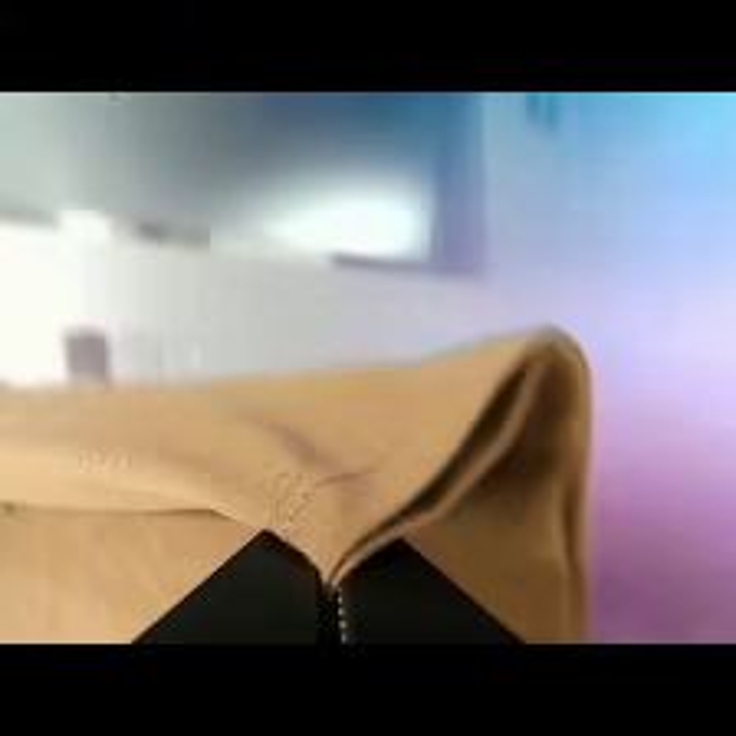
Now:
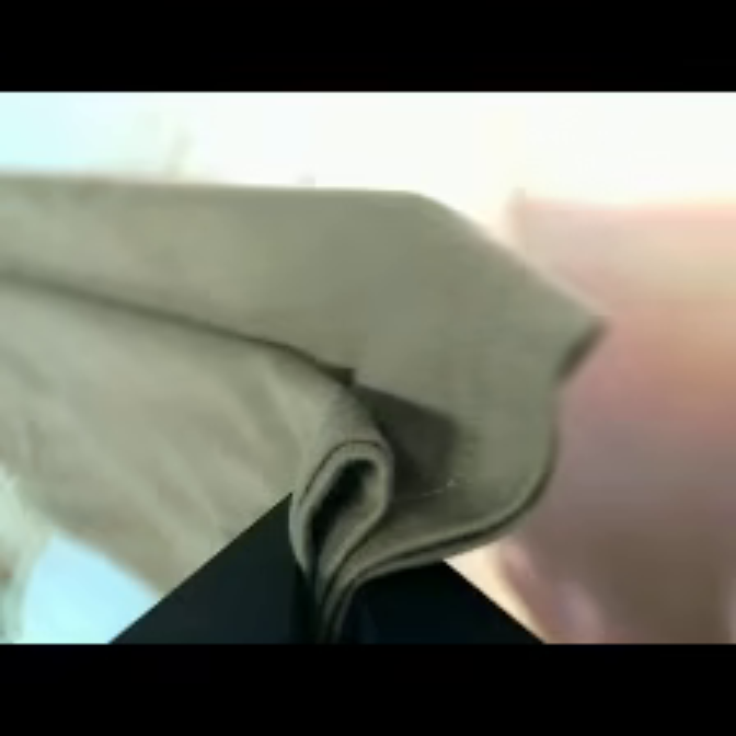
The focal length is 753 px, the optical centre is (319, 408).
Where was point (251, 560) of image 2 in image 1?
on the gripper
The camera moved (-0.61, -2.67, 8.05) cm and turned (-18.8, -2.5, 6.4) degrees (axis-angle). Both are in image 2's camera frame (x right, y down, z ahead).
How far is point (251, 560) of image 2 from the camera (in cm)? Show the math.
Match in image 1: it moves with the camera, so can't triangulate
Depth ≈ 14.7 cm
